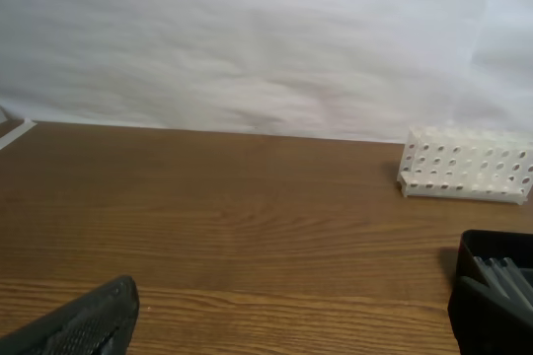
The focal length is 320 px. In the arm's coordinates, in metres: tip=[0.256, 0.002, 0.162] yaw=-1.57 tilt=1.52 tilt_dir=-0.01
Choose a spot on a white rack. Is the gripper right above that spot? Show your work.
White rack: at (474, 164)
Where the gripper would land: below the image
Error right in the image ≈ 0.248 m
Error up in the image ≈ 0.330 m
Image right, in the arm's axes = (cos(yaw), sin(yaw)) = (cos(-1.57), sin(-1.57)) = (0.001, -1.000)
Image up, in the arm's axes = (-sin(yaw), cos(yaw)) = (1.000, 0.001)
Move = error right × image right + error up × image up = 0.248 × (0.001, -1.000) + 0.330 × (1.000, 0.001) = (0.330, -0.248) m
New position = tip + move = (0.256, 0.002) + (0.330, -0.248) = (0.586, -0.246) m
Length of the move = √(0.330² + (-0.248)²) = 0.413 m
Lined up (within 0.02 m)? 0.413 ≥ 0.02, so no
